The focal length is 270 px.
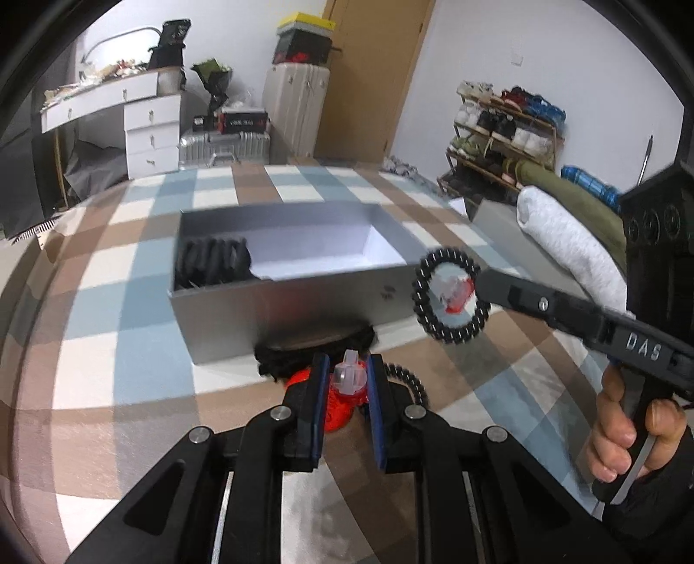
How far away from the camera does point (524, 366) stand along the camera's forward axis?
0.222 m

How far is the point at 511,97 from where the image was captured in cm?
95.2

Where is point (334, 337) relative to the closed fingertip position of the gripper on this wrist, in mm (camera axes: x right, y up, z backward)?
(-9, 4, -68)

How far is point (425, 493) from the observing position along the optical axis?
0.050 m

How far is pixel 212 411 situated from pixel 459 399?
0.574ft

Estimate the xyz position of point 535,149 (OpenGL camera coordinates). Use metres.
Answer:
(0.944, 0.738, -0.934)

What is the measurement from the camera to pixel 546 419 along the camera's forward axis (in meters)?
0.177

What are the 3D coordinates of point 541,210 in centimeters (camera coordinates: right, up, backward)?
(31.0, 13.7, -32.6)

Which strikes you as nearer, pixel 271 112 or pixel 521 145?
pixel 521 145

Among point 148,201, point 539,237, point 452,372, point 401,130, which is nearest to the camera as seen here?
point 452,372

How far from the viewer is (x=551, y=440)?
0.527ft

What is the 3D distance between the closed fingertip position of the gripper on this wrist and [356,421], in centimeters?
5.2

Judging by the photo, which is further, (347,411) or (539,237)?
(539,237)

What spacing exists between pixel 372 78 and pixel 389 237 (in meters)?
2.210

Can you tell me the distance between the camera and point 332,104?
1.697m

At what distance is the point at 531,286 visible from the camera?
11.4 cm

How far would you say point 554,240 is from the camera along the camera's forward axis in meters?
0.314

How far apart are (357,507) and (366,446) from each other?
40mm

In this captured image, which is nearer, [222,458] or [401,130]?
[222,458]

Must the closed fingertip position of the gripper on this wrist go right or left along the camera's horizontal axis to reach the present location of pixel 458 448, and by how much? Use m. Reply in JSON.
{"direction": "right", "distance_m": 0.034}

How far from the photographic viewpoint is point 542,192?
33.0 cm

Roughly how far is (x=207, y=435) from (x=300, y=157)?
5.427 ft

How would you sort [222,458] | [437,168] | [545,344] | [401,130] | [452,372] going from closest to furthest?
[222,458] → [452,372] → [545,344] → [437,168] → [401,130]

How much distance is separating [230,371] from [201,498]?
4.85 inches

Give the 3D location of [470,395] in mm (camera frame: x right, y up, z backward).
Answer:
(99, -79, -187)

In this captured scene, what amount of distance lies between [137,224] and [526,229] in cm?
58.5

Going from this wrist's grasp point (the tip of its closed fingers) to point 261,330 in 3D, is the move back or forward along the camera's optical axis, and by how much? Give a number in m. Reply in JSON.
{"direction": "forward", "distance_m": 0.029}
